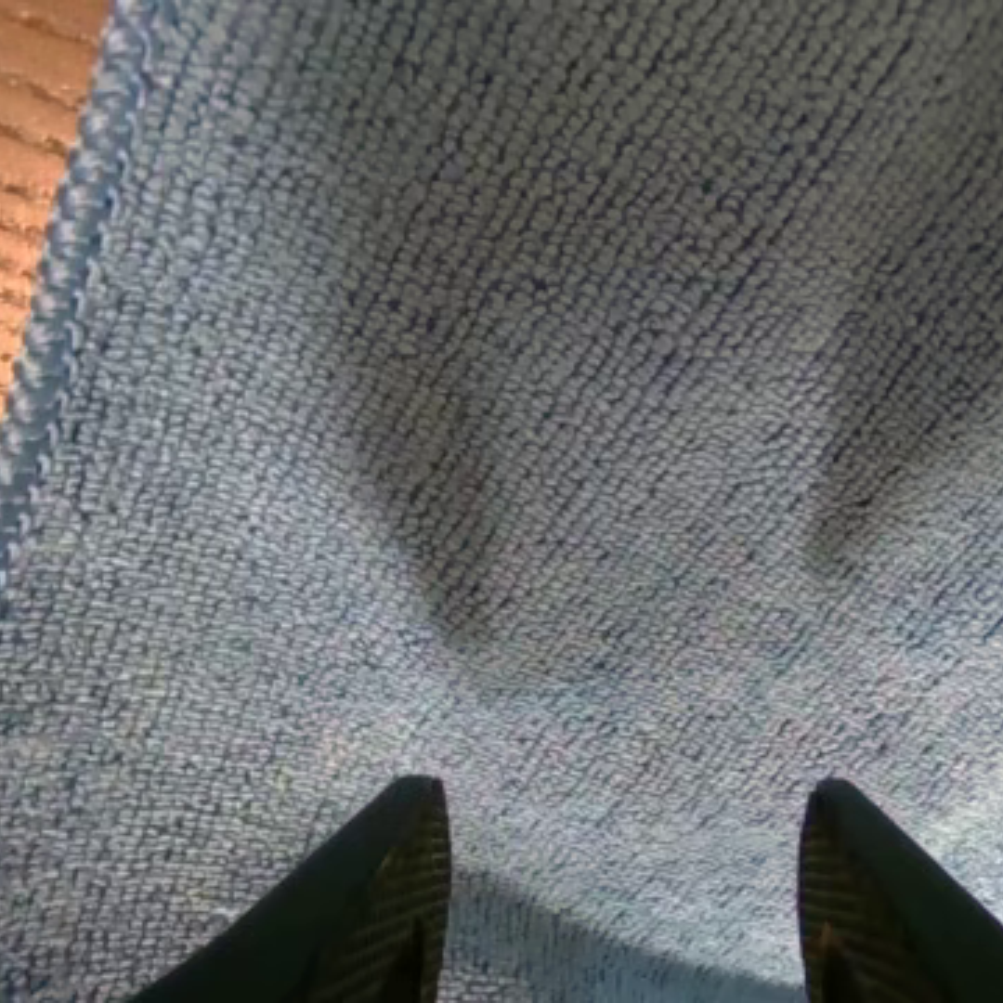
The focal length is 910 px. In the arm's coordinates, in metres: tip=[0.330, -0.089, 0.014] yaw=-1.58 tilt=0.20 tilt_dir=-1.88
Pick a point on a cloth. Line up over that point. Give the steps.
Cloth: pixel (717, 402)
Spot straight below the gripper: (574, 674)
Error right in the image ≈ 0.016 m
Error up in the image ≈ 0.037 m
Image right, in the arm's axes = (cos(yaw), sin(yaw)) = (cos(-1.58), sin(-1.58)) = (-0.009, -1.000)
Image up, in the arm's axes = (-sin(yaw), cos(yaw)) = (1.000, -0.009)
Move = error right * image right + error up * image up = 0.016 * (-0.009, -1.000) + 0.037 * (1.000, -0.009) = (0.037, -0.016) m
Goal = tip + move = (0.330, -0.089) + (0.037, -0.016) = (0.367, -0.105) m
Distance to move = sqrt(0.037^2 + (-0.016)^2) = 0.040 m
Lined up before moving (within 0.02 m)? 0.040 >= 0.02, so no
